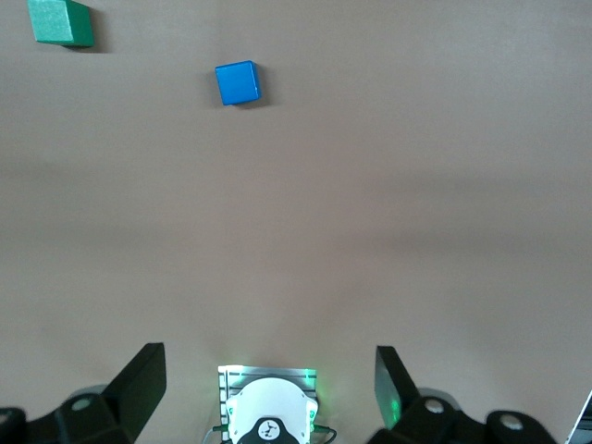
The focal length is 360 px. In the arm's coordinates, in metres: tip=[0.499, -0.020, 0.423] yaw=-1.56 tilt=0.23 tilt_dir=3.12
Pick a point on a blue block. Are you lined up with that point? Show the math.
Blue block: at (237, 78)
Spot straight below the gripper: (290, 169)
Error right in the picture ~ -0.068 m
Error up in the picture ~ 0.132 m
Picture right, in the arm's axes = (cos(yaw), sin(yaw)) = (cos(-1.56), sin(-1.56)) = (0.011, -1.000)
Picture up, in the arm's axes = (-sin(yaw), cos(yaw)) = (1.000, 0.011)
Move = error right * picture right + error up * picture up = -0.068 * (0.011, -1.000) + 0.132 * (1.000, 0.011) = (0.131, 0.069) m
Target = tip + move = (0.499, -0.020) + (0.131, 0.069) = (0.630, 0.049) m
Distance to move = sqrt(0.131**2 + 0.069**2) = 0.148 m
Lined up (within 0.02 m)? 0.148 >= 0.02, so no
